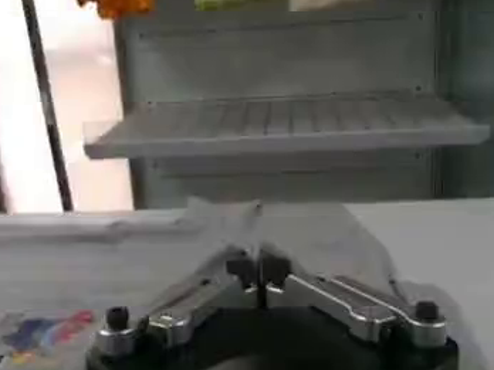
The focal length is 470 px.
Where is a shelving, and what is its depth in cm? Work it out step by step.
Pixel: (392, 119)
Edge pixels: (109, 132), (466, 118)
Size in pixels = √((466 - 109)² + (132 - 118)²) = 357 px
Real size ≈ 85.8 cm
Depth = focal length · real size / size in pixels = 470 · 85.8 / 357 = 113.0 cm
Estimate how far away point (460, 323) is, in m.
0.320
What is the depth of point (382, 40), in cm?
131.0
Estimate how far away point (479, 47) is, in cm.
105.6
